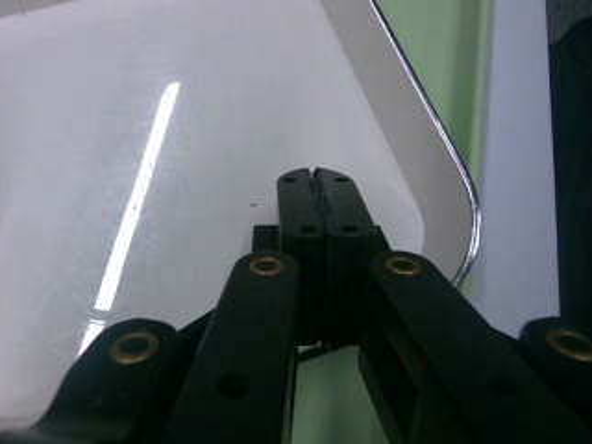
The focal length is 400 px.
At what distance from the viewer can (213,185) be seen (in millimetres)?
128

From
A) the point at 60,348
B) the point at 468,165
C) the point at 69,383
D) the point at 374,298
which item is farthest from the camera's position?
the point at 468,165

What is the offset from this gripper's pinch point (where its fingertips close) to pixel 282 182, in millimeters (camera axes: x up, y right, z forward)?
(6, -6, -3)

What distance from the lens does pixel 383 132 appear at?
0.135m

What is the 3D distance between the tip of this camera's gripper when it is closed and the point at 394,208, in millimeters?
33

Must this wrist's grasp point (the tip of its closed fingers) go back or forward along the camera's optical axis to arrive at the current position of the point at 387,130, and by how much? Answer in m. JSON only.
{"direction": "forward", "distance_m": 0.028}

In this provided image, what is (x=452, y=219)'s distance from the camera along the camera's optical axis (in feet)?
0.407

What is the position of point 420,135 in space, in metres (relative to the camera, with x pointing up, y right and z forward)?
(0.029, 0.041, 0.134)

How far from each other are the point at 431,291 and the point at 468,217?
63 mm

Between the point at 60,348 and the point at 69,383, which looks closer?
the point at 69,383

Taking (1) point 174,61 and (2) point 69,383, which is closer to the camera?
(2) point 69,383

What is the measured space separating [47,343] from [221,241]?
0.183 feet

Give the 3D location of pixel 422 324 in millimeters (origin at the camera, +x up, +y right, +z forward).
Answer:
(-16, 20, 63)

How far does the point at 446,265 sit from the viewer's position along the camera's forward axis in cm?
11.9

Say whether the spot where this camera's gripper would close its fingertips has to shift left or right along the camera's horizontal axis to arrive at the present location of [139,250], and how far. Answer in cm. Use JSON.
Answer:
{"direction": "left", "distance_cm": 4.9}

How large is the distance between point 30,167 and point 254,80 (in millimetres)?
80

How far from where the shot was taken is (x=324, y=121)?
0.136m

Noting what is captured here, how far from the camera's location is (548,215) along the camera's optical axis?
12.5cm

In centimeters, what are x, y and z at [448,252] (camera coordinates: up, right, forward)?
(-0.9, 4.5, 12.1)

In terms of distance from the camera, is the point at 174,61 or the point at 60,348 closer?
the point at 60,348

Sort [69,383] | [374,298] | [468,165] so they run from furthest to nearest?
[468,165] → [374,298] → [69,383]

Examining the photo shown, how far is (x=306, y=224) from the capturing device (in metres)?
0.087

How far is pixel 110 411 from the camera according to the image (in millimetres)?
49

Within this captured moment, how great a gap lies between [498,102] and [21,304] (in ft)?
0.538

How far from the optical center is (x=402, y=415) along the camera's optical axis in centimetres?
6.9

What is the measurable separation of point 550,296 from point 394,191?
5.3 centimetres

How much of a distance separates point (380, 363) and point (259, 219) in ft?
0.194
